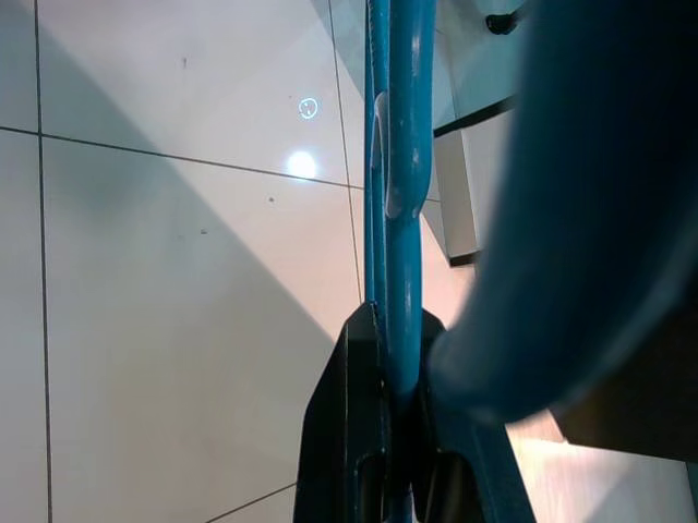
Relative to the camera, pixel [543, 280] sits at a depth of 68 mm.
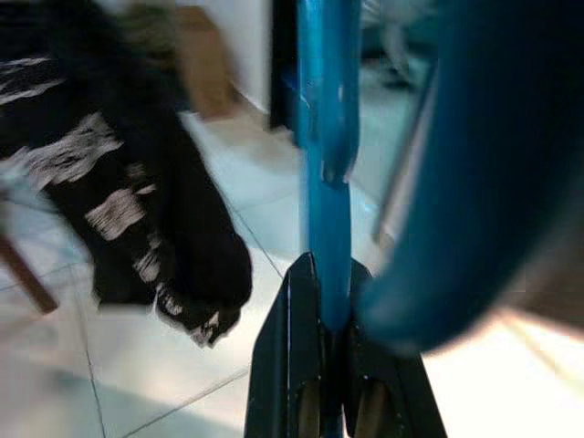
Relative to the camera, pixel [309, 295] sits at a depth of 78 mm.
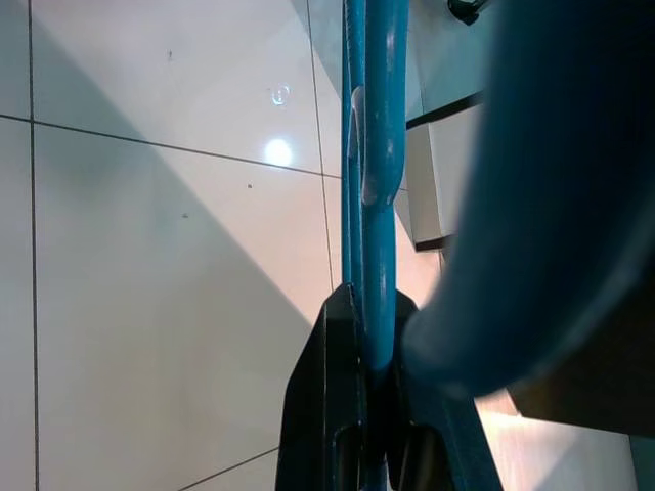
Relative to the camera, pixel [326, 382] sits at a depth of 69 mm.
